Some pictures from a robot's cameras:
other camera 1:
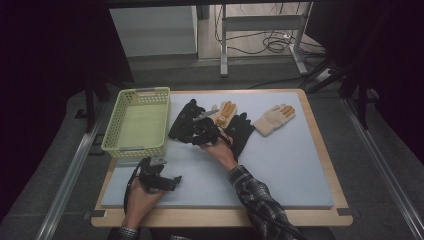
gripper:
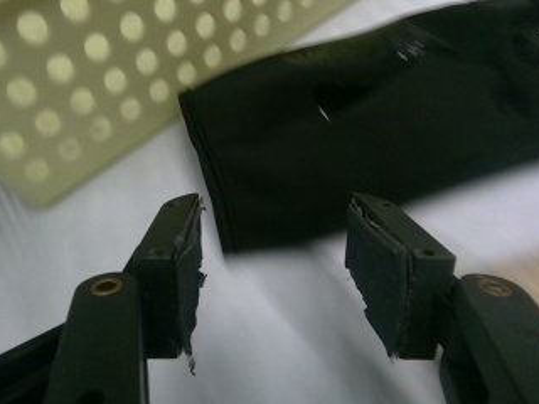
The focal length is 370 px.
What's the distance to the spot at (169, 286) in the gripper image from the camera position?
0.070 m.
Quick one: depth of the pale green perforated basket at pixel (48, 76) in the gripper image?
0.121 m.
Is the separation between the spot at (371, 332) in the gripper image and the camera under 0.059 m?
No.
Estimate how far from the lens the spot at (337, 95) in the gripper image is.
0.166 m.
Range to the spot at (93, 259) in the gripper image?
0.142 m.
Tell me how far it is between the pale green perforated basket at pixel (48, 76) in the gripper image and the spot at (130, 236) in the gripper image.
0.066 m.
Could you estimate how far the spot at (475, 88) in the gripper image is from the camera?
0.158 m.
